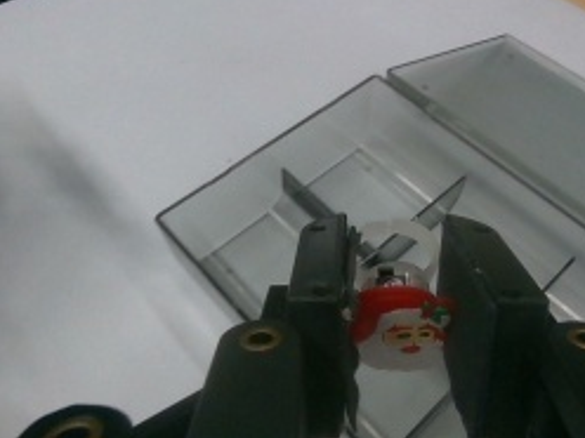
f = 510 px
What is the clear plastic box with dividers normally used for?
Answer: It is normally used for storing and sorting small items.
What distance separates the compartment box @ [505, 208] from the camera?
Answer: Approx. 22.0 cm
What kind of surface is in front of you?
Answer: It is a plain, white or pale grey surface.
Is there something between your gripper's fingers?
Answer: Yes, a small object with a face on it is between the fingers.
